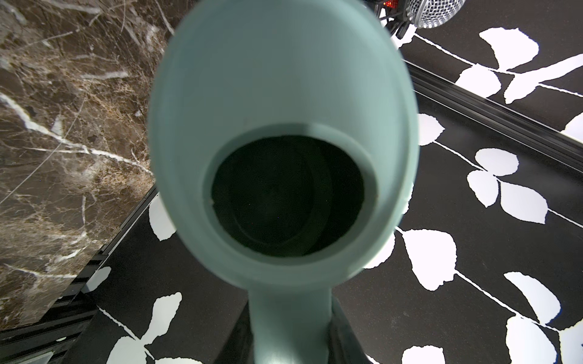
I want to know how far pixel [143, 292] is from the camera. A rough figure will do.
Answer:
Somewhere near 37 cm.
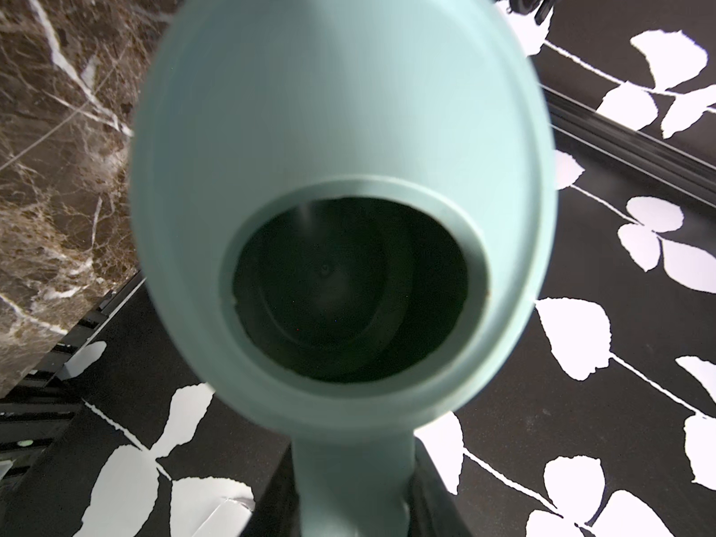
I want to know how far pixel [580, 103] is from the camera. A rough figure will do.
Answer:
Somewhere near 52 cm.
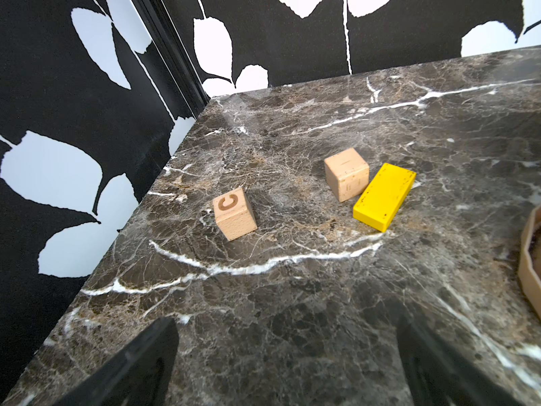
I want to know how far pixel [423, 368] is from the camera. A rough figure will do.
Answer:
Somewhere near 8 cm.
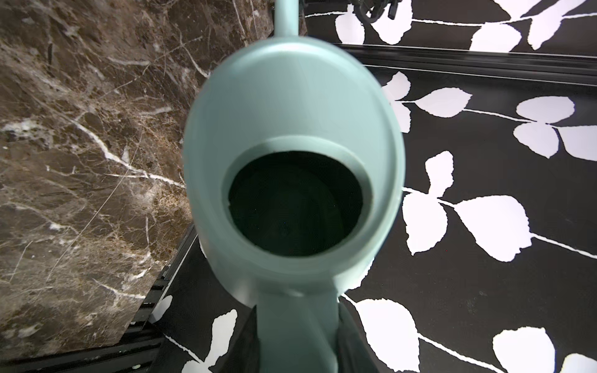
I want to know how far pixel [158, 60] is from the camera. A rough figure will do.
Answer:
Somewhere near 26 cm.
